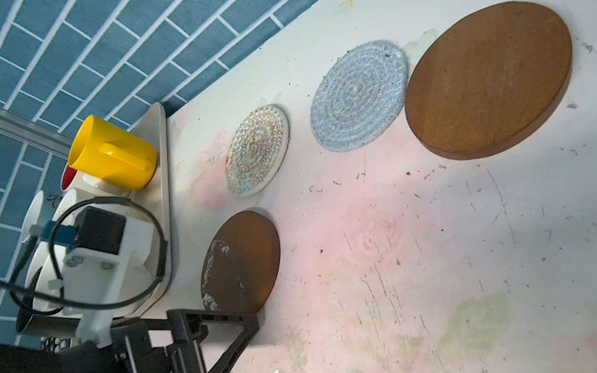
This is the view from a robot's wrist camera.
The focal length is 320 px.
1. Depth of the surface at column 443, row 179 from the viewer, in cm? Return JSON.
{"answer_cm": 22.5}
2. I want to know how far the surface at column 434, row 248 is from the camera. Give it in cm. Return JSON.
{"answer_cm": 20.8}
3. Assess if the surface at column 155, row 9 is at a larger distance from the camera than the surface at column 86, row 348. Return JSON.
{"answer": true}
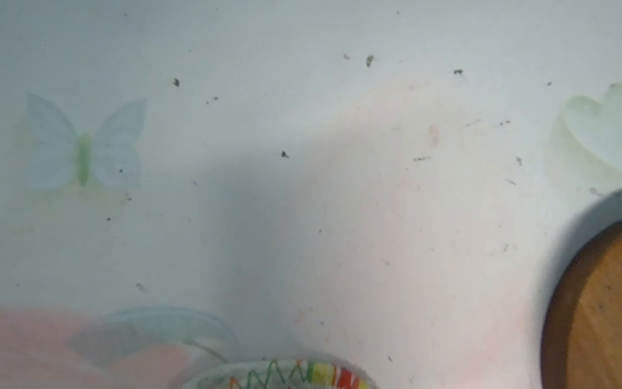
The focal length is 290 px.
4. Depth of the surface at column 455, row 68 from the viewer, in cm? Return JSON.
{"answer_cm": 11.3}
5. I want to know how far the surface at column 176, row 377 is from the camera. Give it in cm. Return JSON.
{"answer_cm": 9.1}
